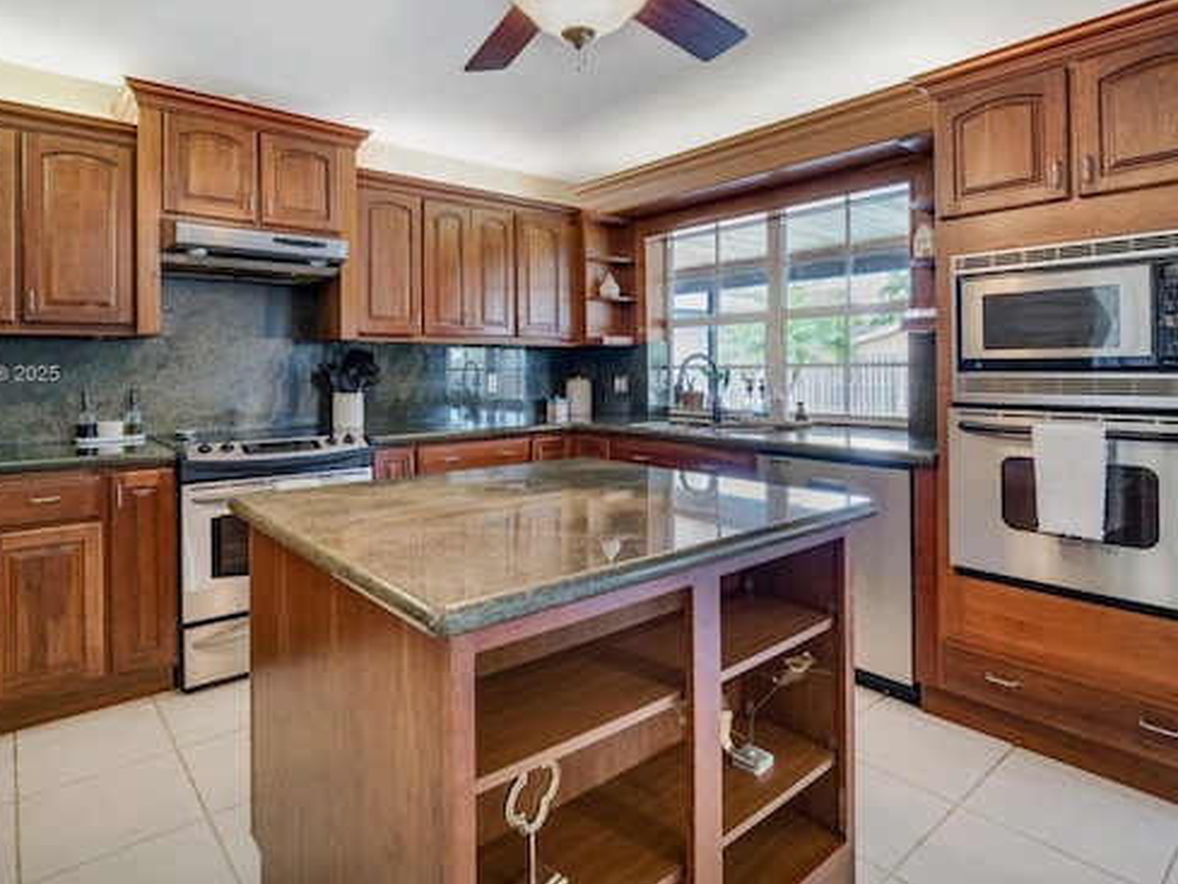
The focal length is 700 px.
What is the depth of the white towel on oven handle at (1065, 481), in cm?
216.4
